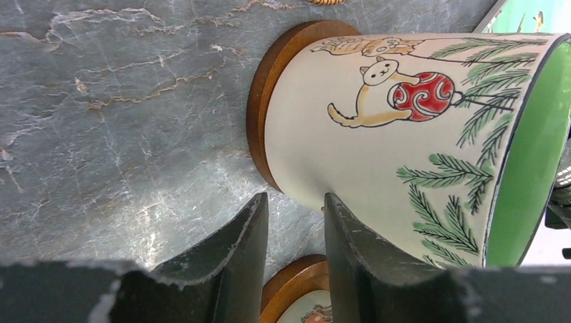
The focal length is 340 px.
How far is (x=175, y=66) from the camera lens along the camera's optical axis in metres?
0.148

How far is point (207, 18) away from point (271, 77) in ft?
0.131

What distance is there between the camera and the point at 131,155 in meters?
0.145

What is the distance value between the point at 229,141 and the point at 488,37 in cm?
12.3

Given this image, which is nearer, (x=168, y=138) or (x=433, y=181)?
(x=433, y=181)

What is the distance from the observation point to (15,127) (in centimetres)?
11.8

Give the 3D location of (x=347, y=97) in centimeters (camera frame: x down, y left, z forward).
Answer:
(-2.7, -2.6, 13.9)

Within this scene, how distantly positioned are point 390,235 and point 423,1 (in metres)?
0.216

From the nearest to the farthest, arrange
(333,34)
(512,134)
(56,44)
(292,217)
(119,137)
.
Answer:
(512,134) → (56,44) → (119,137) → (333,34) → (292,217)

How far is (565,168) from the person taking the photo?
24.6cm

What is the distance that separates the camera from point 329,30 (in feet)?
0.629

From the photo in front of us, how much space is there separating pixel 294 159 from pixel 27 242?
0.360 ft

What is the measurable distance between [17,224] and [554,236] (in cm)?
84.7

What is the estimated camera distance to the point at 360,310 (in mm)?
61

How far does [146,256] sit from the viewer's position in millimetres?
162

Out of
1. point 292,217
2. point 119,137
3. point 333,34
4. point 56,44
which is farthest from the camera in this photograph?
point 292,217

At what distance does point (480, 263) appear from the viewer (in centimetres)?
10.6

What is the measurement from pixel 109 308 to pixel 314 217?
210 mm

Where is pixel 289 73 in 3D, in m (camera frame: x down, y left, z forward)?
(-0.044, -0.002, 0.169)

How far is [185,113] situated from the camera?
0.157m

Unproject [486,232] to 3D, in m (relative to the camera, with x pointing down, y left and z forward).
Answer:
(0.022, -0.062, 0.101)

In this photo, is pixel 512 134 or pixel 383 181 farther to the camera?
pixel 383 181

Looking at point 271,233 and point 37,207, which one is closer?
point 37,207
